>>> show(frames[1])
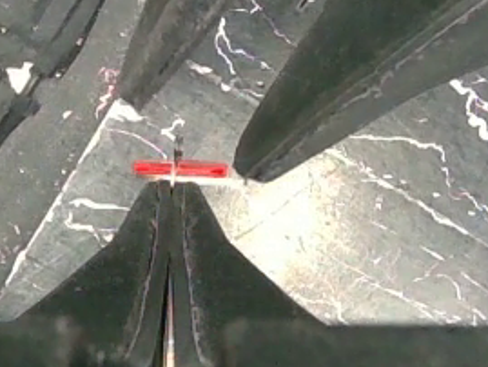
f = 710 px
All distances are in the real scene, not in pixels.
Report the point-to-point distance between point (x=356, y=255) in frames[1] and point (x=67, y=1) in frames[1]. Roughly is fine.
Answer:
Approximately 166 mm.
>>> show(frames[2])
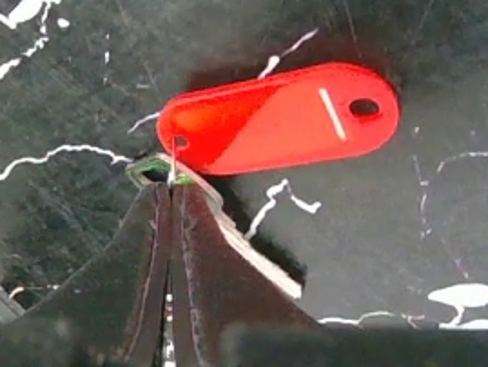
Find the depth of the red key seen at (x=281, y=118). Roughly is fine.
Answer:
139 mm or so.
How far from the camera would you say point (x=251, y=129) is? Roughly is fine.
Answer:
Point (x=251, y=129) sits about 143 mm away.
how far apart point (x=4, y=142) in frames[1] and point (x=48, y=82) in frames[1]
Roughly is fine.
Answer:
roughly 32 mm
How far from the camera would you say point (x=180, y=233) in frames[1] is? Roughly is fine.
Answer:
Estimated at 113 mm.
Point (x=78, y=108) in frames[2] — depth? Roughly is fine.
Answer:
The depth is 165 mm.
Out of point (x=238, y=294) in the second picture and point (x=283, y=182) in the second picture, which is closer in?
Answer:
Point (x=238, y=294) in the second picture is closer to the camera.
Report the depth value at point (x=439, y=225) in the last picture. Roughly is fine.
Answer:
It's about 152 mm away.
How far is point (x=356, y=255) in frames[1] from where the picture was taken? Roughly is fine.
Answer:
Roughly 313 mm.
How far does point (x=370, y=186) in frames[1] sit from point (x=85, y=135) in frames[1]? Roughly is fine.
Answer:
124 mm or so.
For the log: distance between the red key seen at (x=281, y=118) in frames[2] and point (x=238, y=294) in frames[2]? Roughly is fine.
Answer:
Approximately 57 mm.
